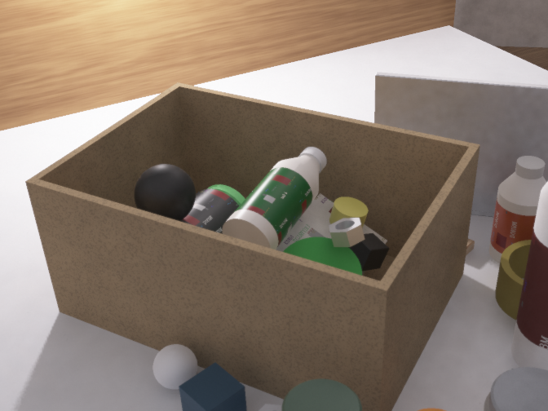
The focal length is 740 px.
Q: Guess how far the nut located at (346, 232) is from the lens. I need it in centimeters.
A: 72.8
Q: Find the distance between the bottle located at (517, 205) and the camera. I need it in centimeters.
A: 81.3
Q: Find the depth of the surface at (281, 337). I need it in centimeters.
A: 66.1
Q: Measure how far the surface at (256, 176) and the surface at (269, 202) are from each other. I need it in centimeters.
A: 19.5
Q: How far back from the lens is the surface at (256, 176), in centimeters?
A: 92.2
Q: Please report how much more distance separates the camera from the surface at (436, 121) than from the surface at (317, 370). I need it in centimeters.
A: 21.4
